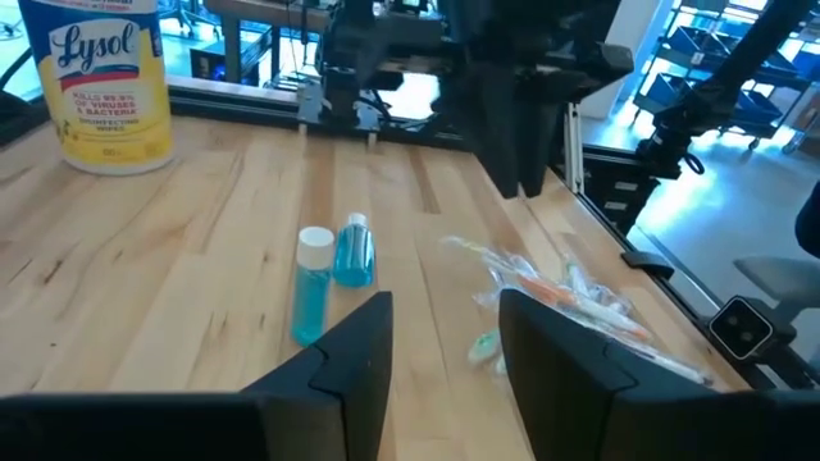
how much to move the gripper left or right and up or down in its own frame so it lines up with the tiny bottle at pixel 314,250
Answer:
Left 7.2 centimetres, then down 4.3 centimetres
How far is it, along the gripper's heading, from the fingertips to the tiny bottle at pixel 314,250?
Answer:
14.6 centimetres
